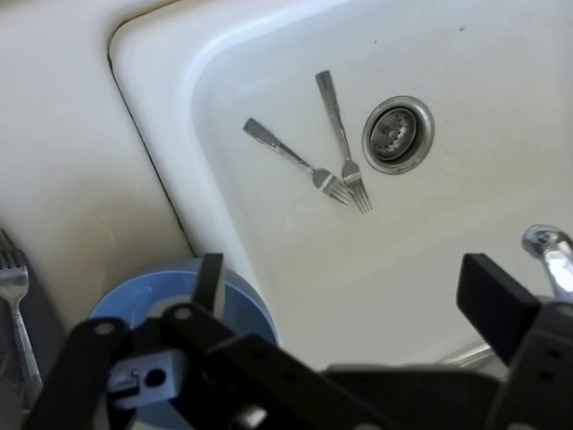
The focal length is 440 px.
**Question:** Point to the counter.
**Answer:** (14, 114)

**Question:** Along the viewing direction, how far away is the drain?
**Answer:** About 645 millimeters

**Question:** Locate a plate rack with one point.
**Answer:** This image doesn't seem to have a plate rack in it.

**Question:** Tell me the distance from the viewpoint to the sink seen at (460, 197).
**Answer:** About 692 millimeters

